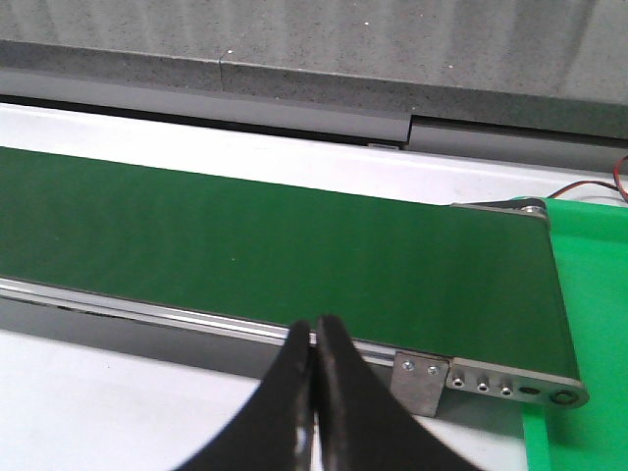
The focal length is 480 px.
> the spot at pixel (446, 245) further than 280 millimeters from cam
Yep.
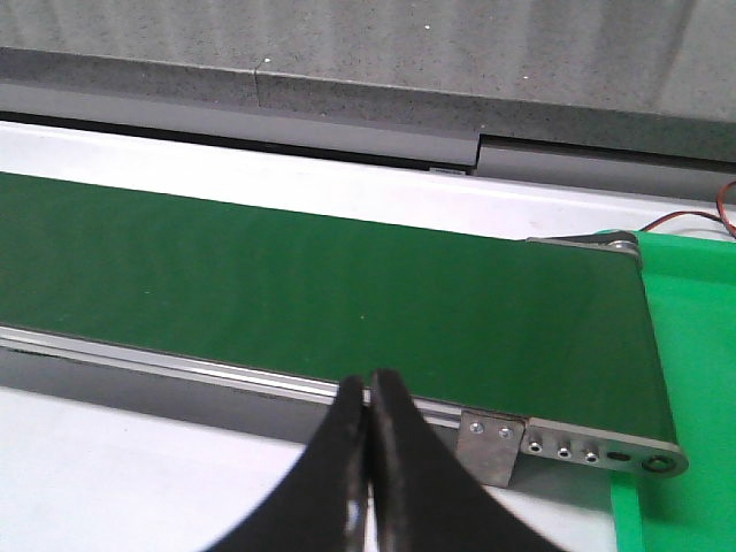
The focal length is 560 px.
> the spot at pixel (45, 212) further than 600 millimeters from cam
Nope.
